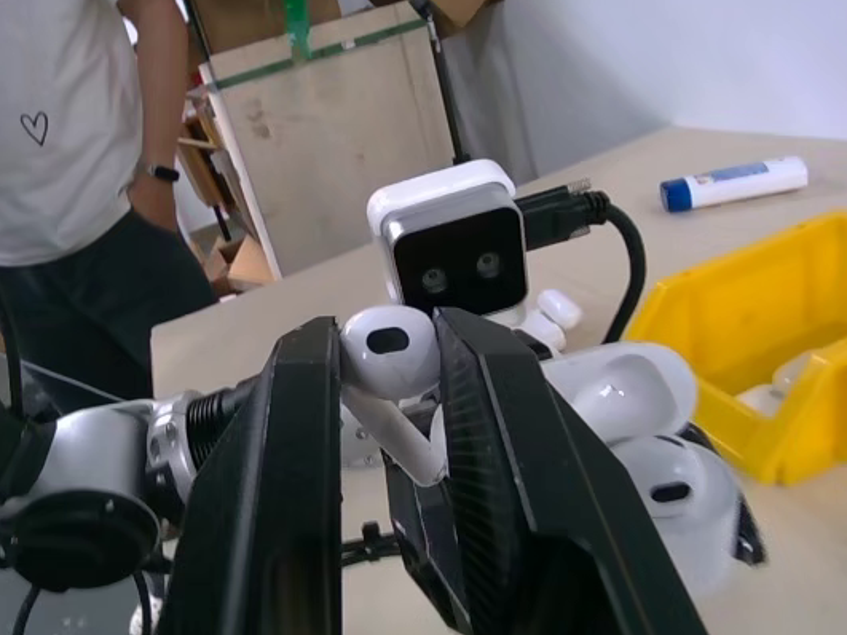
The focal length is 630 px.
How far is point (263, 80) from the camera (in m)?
1.029
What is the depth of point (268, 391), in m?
0.073
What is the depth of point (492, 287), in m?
0.191
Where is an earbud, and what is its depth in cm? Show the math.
Position in the image: (390, 343)
Edge pixels: (387, 305), (392, 401)
Size in pixels = sqrt((392 - 387)**2 + (401 - 305)**2) = 96 px
Physical size ~ 1.5 cm
Depth = focal length * physical size / size in pixels = 630 * 1.5 / 96 = 9.8 cm
